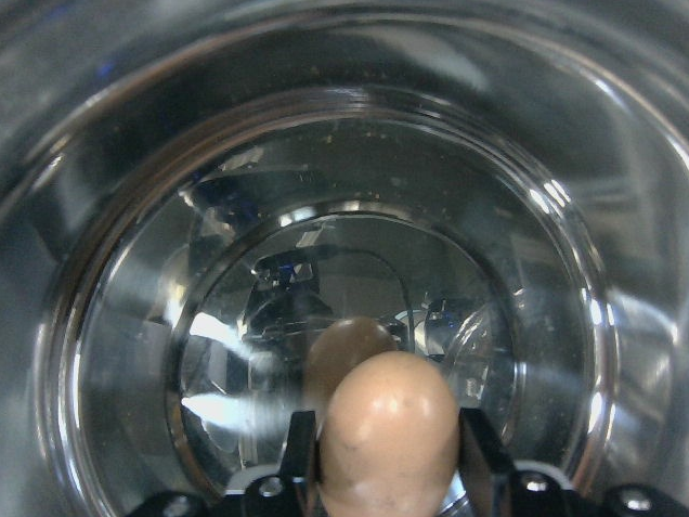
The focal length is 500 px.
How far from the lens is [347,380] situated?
0.146 m

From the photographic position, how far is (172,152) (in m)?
0.158

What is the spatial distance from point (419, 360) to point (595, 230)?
0.268ft

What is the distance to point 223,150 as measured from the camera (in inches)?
6.63

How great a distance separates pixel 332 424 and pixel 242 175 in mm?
89

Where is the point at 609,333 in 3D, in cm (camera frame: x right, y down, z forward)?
(9.9, 2.8, 18.6)

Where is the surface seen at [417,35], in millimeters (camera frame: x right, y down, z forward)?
(19, -59, 132)

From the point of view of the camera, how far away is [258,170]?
6.92 inches

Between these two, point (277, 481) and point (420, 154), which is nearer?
point (277, 481)

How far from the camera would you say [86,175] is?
133 millimetres

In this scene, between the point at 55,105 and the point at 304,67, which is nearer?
the point at 55,105

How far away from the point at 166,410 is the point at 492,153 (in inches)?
5.86

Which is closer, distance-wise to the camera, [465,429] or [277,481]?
[277,481]

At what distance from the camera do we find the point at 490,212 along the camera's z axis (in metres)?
0.187

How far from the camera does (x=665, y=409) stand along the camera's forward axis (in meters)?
0.169

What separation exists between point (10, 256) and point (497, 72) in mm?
138

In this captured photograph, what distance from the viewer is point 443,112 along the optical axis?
0.166 metres
